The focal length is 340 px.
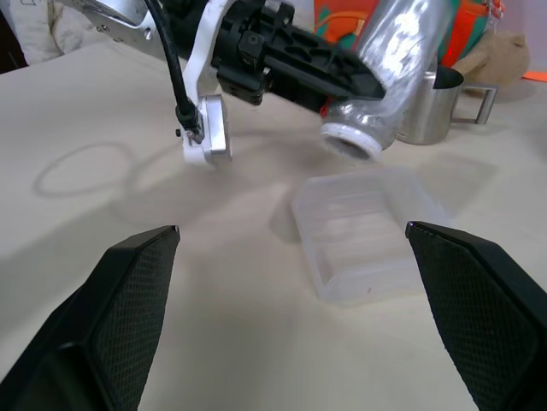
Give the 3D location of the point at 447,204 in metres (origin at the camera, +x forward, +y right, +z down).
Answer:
(0.315, 0.175, 0.004)

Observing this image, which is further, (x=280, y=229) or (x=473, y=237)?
(x=280, y=229)

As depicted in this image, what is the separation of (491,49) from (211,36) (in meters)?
0.449

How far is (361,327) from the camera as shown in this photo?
228mm

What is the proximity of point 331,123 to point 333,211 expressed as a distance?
12.4cm

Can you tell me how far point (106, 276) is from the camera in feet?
0.219

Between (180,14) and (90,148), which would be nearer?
(180,14)

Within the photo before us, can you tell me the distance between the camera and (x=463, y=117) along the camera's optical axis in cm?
42.3

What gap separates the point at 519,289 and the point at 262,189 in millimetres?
282

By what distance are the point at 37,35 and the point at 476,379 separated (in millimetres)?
1250

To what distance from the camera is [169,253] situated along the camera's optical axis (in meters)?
0.095

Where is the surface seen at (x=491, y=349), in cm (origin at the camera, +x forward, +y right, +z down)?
(6.5, 4.5, 3.0)

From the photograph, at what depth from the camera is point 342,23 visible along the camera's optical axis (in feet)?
1.652

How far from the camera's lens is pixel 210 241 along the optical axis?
292mm

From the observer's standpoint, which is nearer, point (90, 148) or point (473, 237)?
point (473, 237)

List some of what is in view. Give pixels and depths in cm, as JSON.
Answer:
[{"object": "steel jug", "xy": [436, 104], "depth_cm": 36.5}]

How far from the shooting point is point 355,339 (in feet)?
0.727

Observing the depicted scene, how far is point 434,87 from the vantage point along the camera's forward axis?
1.179 feet
